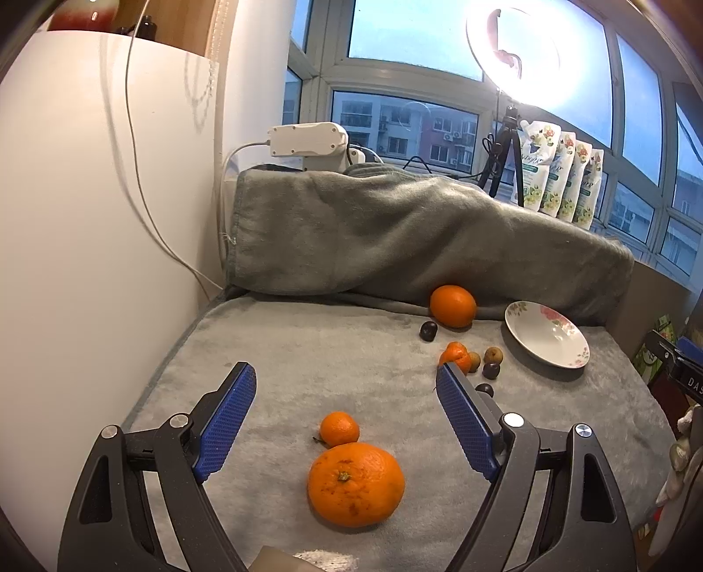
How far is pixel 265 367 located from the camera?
302 mm

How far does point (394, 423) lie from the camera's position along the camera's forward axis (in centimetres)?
25.0

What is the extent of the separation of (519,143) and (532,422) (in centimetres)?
47.1

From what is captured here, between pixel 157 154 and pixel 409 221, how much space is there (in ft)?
1.102

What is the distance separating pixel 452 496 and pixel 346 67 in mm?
1252

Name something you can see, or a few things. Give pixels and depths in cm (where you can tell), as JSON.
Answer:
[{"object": "white wall panel", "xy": [97, 220]}, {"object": "small mandarin", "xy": [339, 428], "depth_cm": 21.6}]

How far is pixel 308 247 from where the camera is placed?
0.388m

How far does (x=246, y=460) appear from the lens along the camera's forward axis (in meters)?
0.195

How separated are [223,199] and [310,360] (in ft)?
0.920

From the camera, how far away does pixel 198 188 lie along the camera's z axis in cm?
32.8

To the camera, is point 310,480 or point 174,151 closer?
point 310,480

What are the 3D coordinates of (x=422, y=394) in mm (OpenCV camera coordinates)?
(87, 116, 286)

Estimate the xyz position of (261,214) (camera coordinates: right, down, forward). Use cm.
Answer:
(-12.4, -11.5, 37.2)

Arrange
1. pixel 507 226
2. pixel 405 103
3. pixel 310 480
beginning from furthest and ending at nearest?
pixel 405 103 > pixel 507 226 > pixel 310 480

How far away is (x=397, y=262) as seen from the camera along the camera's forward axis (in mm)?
383

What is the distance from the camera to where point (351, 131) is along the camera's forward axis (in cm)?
97.3

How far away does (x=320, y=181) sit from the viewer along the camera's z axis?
35.6cm

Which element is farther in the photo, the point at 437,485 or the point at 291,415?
the point at 291,415
